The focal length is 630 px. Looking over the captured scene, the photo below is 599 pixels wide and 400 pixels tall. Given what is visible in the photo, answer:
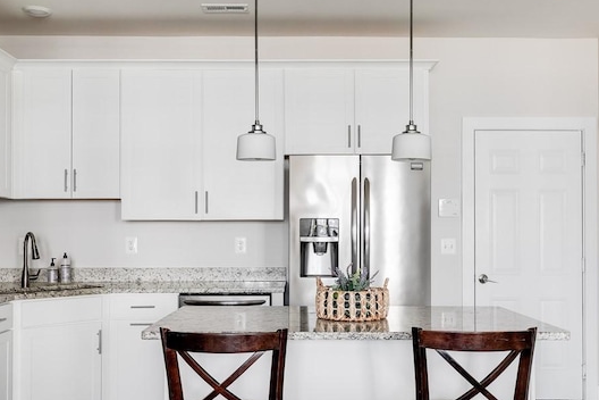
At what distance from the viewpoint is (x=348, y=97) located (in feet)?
13.9

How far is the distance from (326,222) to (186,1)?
1.60m

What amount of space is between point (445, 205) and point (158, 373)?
2290mm

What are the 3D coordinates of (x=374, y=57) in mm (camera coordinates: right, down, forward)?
(555, -1045, 4609)

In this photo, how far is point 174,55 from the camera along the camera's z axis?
4.62 metres

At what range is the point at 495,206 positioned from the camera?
4537 millimetres

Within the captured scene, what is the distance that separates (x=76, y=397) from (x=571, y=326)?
3.40 m

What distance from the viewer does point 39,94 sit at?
4272mm

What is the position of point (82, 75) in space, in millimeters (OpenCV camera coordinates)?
(-1464, -837, 4285)

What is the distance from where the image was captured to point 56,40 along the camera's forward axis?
4623mm

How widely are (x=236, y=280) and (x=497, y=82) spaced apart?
7.85 ft

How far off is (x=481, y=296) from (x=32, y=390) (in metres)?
3.02

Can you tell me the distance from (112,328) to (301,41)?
94.2 inches

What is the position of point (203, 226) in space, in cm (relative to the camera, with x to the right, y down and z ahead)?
(-70, 19, 458)

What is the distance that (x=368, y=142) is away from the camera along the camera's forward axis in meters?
4.21

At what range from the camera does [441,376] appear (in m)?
2.55

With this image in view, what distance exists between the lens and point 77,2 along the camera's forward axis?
3907mm

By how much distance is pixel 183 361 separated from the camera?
2602 millimetres
